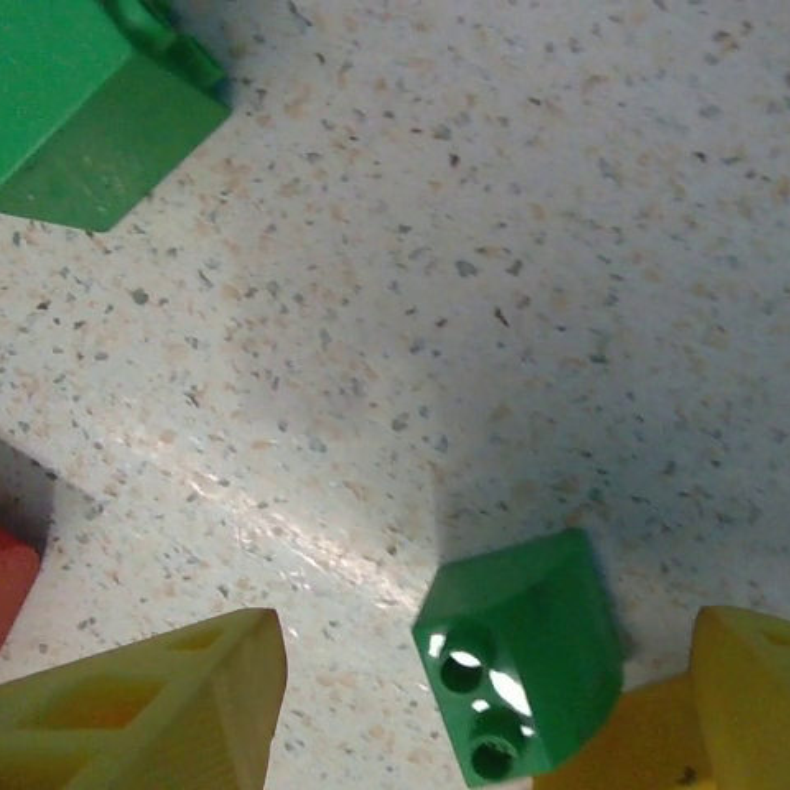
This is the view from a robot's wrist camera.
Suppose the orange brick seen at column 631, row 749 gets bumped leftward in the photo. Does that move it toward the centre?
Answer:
yes
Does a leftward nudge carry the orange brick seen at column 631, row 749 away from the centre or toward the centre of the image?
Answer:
toward the centre
